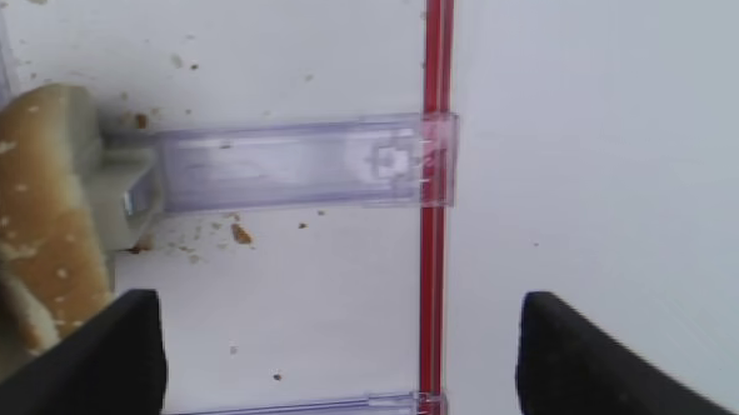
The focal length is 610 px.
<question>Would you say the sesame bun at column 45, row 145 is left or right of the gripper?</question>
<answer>left</answer>
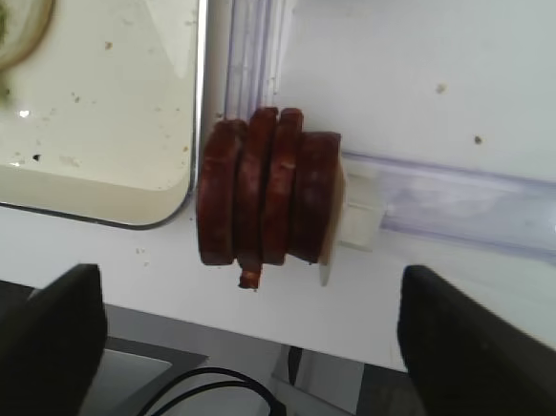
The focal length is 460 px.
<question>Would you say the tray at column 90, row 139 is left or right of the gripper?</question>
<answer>left</answer>
